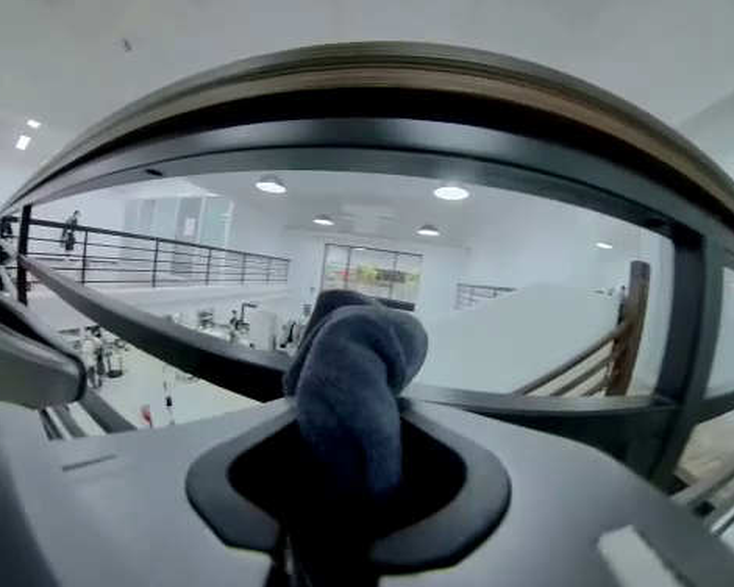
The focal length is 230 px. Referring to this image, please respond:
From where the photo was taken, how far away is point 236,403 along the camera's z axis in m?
1.92

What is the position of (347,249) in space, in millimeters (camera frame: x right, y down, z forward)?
(-681, -1567, 8199)

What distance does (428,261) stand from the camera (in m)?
7.76

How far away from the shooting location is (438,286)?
7738mm

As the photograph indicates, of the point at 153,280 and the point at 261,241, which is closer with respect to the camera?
the point at 153,280

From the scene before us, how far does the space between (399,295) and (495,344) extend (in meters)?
6.46

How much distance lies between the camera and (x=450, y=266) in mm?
7619

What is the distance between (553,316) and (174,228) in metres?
8.02

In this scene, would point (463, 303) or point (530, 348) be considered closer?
point (530, 348)

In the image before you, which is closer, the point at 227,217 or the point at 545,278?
the point at 545,278

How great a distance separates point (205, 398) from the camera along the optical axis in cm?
198.3

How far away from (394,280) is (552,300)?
6.58 metres

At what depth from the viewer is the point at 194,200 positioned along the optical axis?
522.2 centimetres

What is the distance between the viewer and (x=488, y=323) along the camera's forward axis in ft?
5.17

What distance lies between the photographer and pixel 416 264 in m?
7.88

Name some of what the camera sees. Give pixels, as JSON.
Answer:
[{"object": "cloth", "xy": [352, 366]}, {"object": "thinner black bar", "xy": [133, 311]}]

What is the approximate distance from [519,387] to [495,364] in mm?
267

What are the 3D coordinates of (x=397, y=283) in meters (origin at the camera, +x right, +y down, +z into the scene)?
(1.040, -0.343, 8.025)
